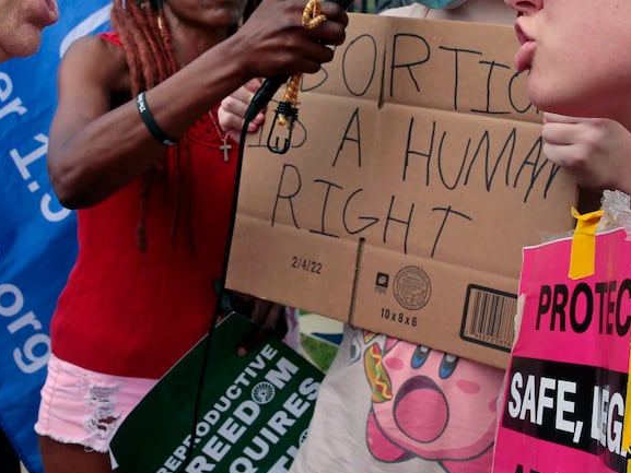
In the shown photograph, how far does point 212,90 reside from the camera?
205 cm

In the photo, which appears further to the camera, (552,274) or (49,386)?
(49,386)

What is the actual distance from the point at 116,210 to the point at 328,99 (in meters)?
0.64

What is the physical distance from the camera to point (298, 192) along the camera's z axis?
7.01 feet

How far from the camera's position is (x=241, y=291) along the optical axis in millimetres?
2226

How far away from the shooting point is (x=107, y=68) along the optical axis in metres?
2.45

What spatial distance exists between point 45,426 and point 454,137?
1234mm

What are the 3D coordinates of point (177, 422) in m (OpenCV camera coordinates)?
(-0.32, 0.42, 2.33)

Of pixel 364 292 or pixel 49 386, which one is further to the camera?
pixel 49 386

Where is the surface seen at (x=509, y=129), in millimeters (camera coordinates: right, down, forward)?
(340, -191, 1843)

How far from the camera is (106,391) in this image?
2.41 metres

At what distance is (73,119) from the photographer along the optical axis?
2.31m

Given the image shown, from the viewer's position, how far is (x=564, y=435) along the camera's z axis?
1515 millimetres

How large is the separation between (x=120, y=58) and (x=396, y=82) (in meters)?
0.83

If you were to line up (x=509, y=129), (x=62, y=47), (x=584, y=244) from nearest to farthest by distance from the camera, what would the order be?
(x=584, y=244)
(x=509, y=129)
(x=62, y=47)

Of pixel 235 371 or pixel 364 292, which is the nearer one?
pixel 364 292

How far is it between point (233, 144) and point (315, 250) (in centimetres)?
59

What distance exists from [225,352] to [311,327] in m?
4.33

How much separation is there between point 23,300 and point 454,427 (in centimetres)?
197

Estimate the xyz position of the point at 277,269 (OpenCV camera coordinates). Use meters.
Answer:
(-0.08, 0.07, 2.15)

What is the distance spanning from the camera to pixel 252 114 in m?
2.16

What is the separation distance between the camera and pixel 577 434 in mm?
1492

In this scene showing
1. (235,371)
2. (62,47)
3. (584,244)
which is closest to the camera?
(584,244)
